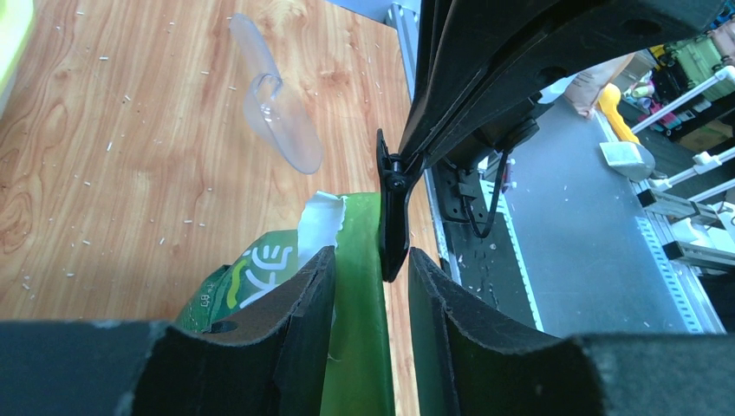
**I need the actual distance from the surface at <123, 276> to the surface at <445, 336>, not the on-screen one.**
Looks like 27.5 cm.

**At what distance from the camera does the surface at <713, 132> appear?**
I'd estimate 300.3 cm.

**What's the distance from my viewpoint to the surface at <445, 336>?**
Approximately 7.5 cm.

**Judging by depth only, is the surface at <582, 134> nearer to the viewer than the surface at <432, 314>?**
No.

**The surface at <286, 55> and the surface at <123, 276>: which one is nearer to the camera?**
The closer one is the surface at <123, 276>.

**Find the distance between the surface at <713, 132> and the surface at <582, 134>.**
roughly 329.3 cm

